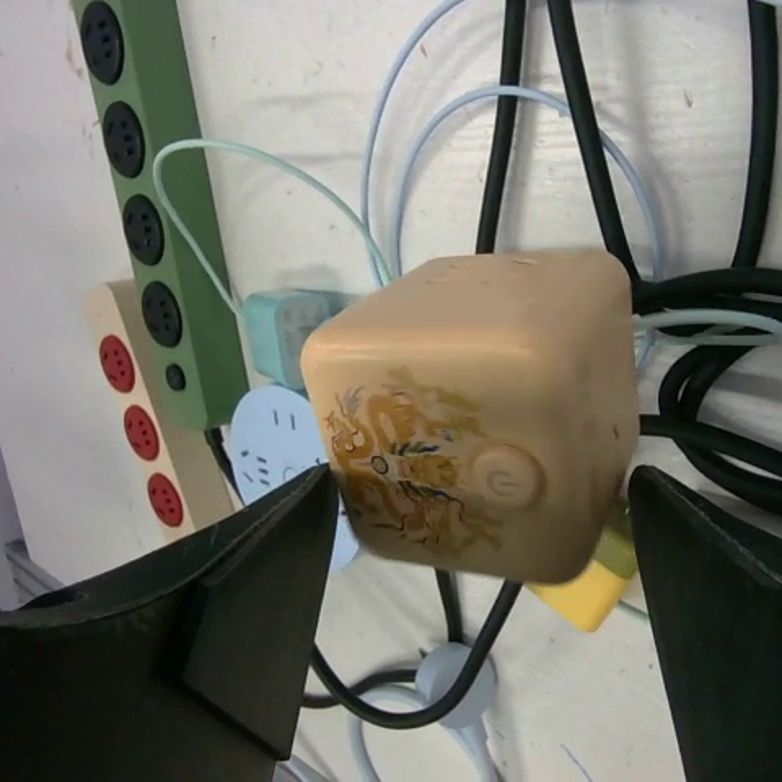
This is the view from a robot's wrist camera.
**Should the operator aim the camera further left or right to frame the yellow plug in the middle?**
Right

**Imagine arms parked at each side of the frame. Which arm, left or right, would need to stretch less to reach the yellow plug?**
Right

